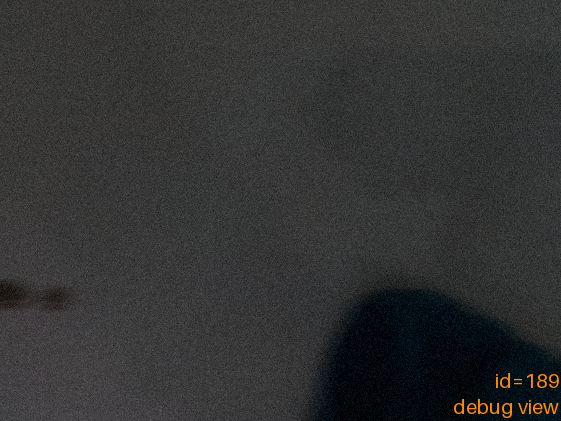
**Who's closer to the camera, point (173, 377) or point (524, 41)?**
Point (173, 377)

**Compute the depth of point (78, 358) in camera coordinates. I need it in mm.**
181 millimetres

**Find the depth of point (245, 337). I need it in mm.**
191 millimetres

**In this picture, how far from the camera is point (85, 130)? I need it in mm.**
182 millimetres

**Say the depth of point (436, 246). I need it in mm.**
206 millimetres

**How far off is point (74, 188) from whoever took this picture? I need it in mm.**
182 millimetres

